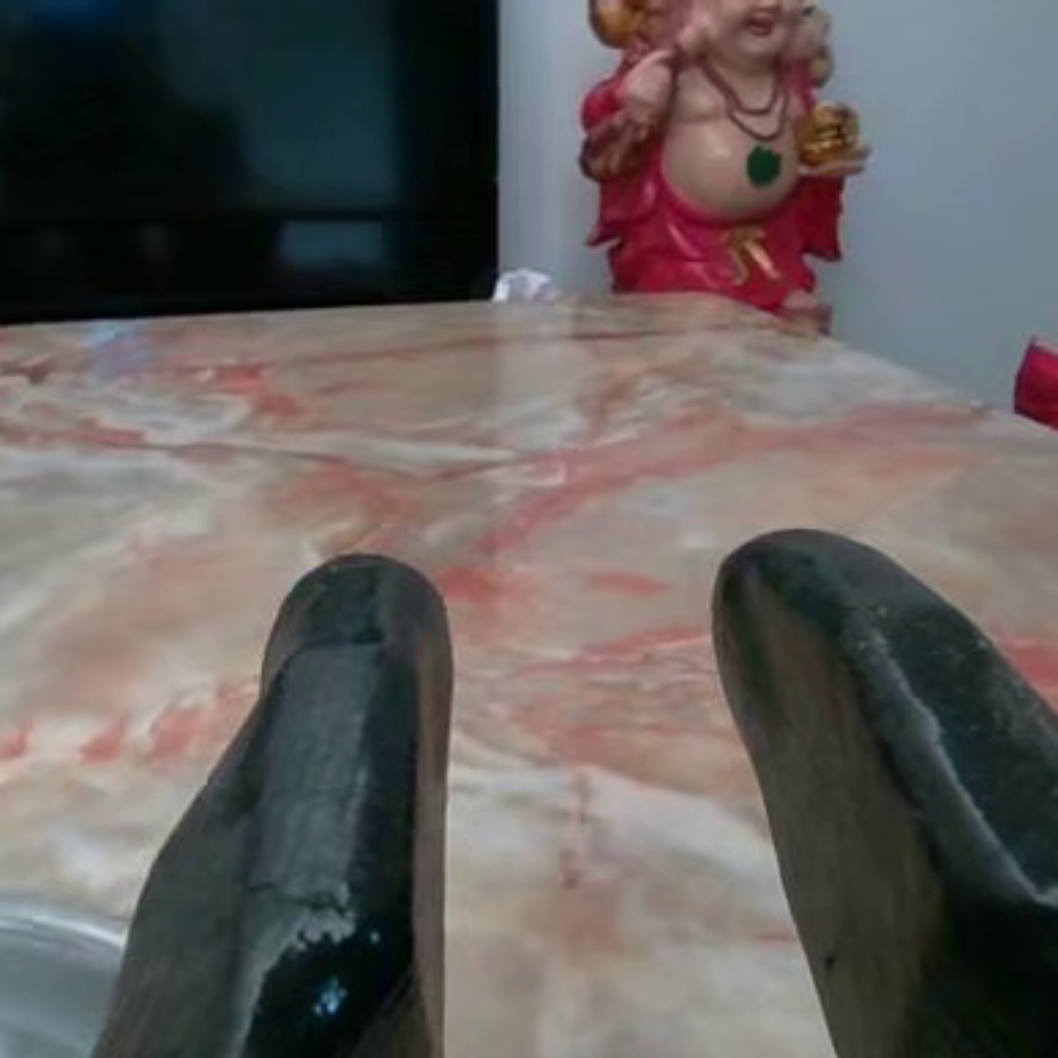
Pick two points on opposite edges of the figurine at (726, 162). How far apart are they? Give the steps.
Real size ≈ 30.8 cm
Endpoints: (582, 155), (859, 170)
Size in pixels = √((859 − 582)² + (170 − 155)²) = 277 px
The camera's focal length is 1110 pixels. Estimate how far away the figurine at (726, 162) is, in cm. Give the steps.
Depth = focal length × real size ÷ size in pixels = 1110 × 30.8 ÷ 277 = 123.4 cm
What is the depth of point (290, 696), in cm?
7.2
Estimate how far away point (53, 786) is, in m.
0.280
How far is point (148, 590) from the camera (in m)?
0.384
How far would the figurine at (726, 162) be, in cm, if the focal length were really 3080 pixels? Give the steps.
Depth = focal length × real size ÷ size in pixels = 3080 × 30.8 ÷ 277 = 342.5 cm
